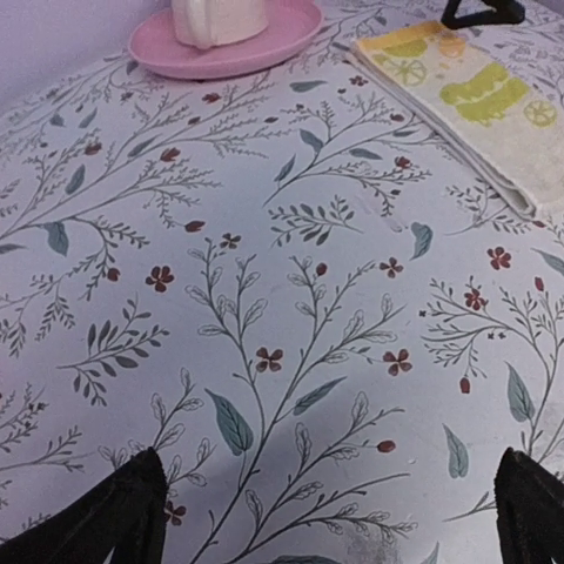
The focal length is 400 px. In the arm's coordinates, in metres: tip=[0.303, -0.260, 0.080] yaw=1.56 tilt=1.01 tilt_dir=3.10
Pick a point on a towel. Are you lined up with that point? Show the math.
Towel: pixel (519, 141)
Spot straight below the gripper: (322, 488)
Gap right in the image ≈ 0.144 m
Gap up in the image ≈ 0.222 m
Image right, in the arm's axes = (cos(yaw), sin(yaw)) = (cos(1.56), sin(1.56)) = (0.011, 1.000)
Image up, in the arm's axes = (-sin(yaw), cos(yaw)) = (-1.000, 0.011)
Move = gap right × image right + gap up × image up = 0.144 × (0.011, 1.000) + 0.222 × (-1.000, 0.011) = (-0.220, 0.146) m
Target = tip + move = (0.303, -0.260) + (-0.220, 0.146) = (0.083, -0.114) m
Distance to move = √((-0.220)² + 0.146²) = 0.264 m
Lined up (within 0.02 m)? 0.264 ≥ 0.02, so no
